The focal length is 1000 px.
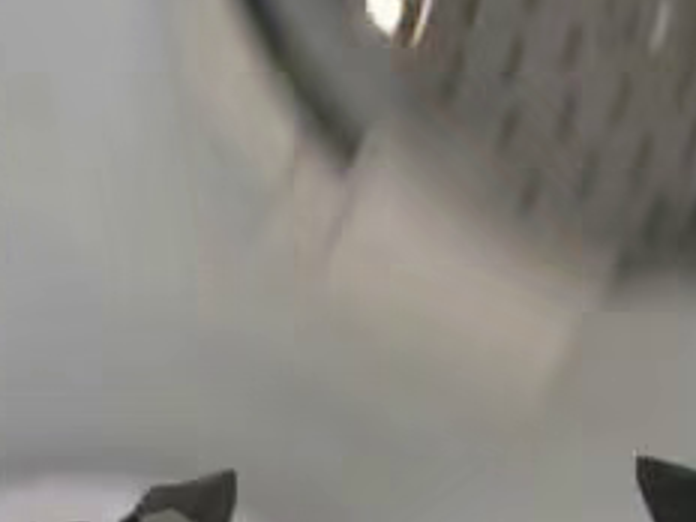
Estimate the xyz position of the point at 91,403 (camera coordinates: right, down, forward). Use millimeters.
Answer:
(-112, 62, 442)

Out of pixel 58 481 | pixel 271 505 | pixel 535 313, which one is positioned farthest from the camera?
pixel 271 505

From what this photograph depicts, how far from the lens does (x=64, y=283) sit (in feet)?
1.43

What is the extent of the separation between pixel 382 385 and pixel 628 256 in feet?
0.70

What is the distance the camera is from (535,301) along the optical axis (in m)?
0.29

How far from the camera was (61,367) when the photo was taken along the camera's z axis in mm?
437

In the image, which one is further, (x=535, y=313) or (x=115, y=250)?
(x=115, y=250)

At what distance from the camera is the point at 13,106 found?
42.8 cm

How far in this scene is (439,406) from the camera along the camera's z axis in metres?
0.50

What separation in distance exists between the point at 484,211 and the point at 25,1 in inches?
9.86

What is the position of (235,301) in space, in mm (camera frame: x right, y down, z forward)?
(-51, 19, 462)

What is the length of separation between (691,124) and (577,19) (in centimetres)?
6.1

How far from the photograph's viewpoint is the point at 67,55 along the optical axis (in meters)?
0.43

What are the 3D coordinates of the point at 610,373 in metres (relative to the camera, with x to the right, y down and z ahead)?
(0.142, 0.061, 0.530)

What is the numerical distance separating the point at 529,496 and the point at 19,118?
0.31m

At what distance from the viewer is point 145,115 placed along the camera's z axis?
1.465 feet

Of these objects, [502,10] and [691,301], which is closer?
[502,10]

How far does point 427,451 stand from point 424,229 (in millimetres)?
242

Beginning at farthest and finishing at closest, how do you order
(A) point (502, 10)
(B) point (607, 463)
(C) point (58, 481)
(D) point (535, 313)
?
1. (B) point (607, 463)
2. (C) point (58, 481)
3. (A) point (502, 10)
4. (D) point (535, 313)

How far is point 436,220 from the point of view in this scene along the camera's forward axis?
0.28 metres

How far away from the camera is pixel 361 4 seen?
0.31 meters

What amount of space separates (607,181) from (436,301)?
0.10 metres

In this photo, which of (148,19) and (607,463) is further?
(607,463)
